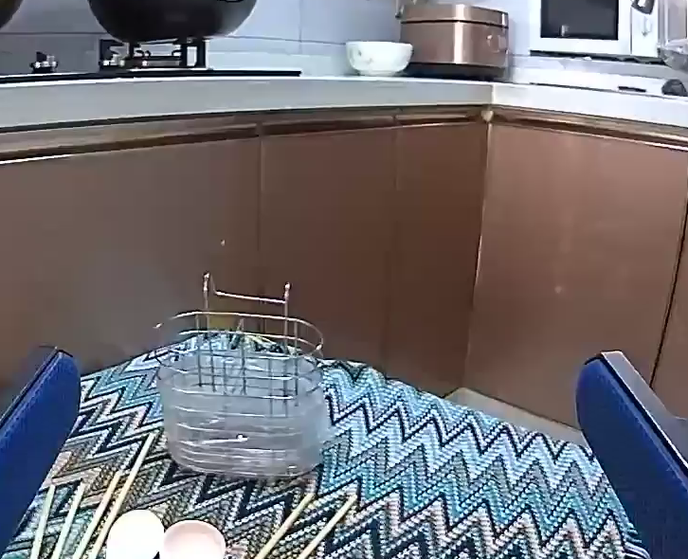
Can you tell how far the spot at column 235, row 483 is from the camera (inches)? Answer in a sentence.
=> The camera is 19.8 inches from the spot at column 235, row 483.
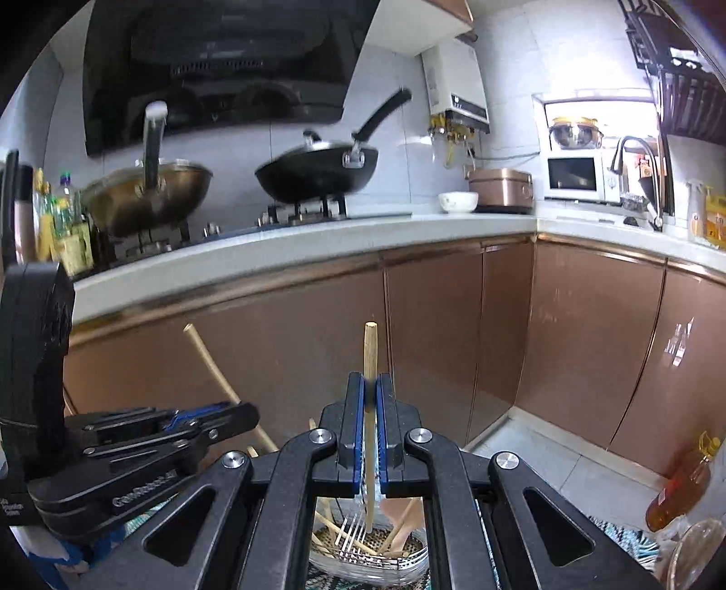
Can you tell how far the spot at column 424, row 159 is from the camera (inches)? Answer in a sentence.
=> The camera is 45.1 inches from the spot at column 424, row 159.
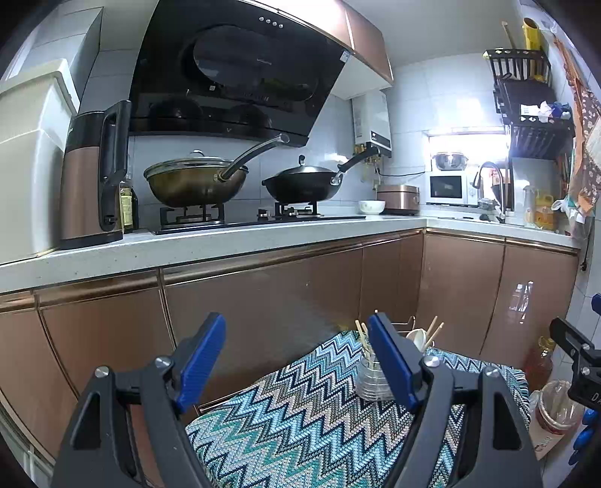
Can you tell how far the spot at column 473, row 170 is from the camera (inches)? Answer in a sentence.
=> The camera is 45.4 inches from the spot at column 473, row 170.
